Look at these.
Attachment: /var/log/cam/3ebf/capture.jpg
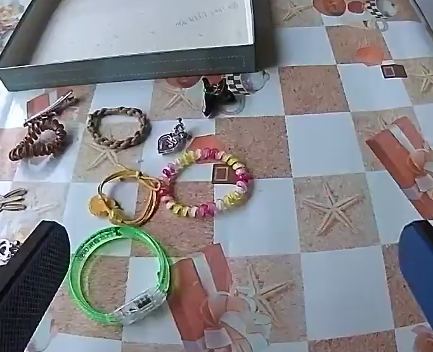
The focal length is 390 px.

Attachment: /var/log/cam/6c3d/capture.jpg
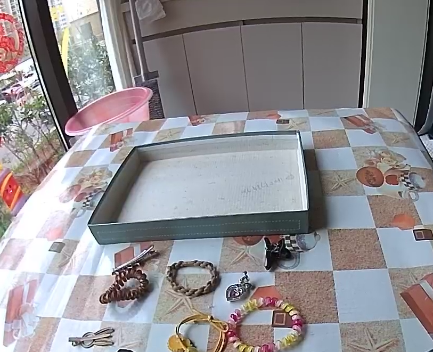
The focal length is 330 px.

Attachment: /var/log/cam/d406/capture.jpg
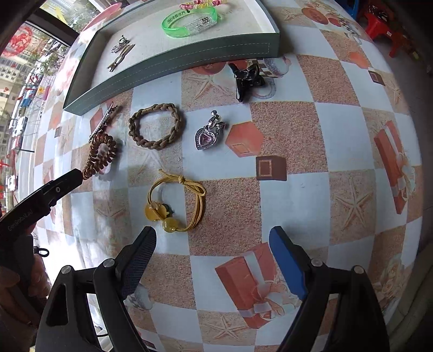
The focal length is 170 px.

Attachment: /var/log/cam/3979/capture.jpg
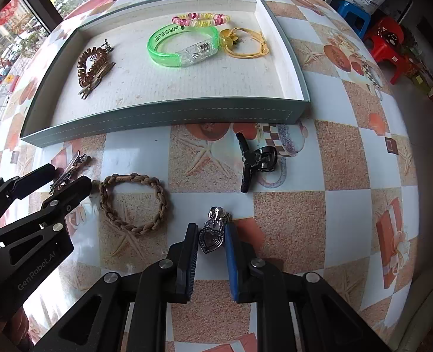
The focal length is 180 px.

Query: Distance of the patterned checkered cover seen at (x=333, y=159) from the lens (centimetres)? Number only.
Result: 13.8
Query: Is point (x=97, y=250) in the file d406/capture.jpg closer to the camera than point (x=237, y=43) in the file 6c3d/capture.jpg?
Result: yes
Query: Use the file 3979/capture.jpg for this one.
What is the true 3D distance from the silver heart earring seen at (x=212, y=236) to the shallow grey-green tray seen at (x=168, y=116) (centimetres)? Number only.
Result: 9.3
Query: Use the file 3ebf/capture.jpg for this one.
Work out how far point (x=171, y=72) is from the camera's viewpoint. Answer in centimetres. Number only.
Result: 38.2
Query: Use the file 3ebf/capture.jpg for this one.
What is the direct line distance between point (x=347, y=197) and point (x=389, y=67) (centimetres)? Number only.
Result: 16.5
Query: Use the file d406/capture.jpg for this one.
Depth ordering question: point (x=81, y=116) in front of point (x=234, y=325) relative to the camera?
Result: no
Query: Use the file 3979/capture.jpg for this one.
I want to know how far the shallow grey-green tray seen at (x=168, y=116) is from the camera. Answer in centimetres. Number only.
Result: 12.8
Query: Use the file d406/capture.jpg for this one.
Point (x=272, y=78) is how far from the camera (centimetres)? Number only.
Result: 12.9
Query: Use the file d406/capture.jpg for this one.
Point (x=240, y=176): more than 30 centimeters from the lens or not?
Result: no
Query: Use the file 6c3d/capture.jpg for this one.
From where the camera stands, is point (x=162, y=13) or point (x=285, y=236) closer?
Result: point (x=285, y=236)
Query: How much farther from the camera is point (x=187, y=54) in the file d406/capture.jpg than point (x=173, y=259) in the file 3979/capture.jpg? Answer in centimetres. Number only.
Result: 4.4
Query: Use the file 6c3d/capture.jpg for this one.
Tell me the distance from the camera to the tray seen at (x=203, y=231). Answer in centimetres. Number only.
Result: 39.5
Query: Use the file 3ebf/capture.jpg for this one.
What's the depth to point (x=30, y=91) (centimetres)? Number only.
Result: 39.9
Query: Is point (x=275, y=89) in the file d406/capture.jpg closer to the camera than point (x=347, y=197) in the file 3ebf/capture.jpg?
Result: yes
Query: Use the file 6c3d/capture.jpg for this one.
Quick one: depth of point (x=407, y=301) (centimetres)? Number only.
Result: 27.1
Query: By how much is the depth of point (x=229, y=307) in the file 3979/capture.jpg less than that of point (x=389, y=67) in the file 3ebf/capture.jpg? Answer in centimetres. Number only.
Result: 25.4
